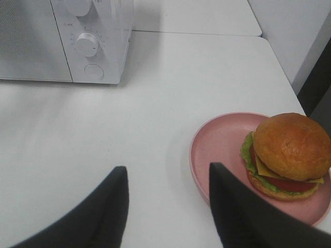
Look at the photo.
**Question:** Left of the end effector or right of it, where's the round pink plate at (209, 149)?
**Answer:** Right.

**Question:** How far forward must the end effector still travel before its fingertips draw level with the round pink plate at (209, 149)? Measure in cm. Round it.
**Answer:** 27 centimetres.

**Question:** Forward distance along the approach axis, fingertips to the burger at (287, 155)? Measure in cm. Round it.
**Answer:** 18 centimetres.

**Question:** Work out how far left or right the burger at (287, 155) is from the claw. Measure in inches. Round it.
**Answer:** Right by 6 inches.

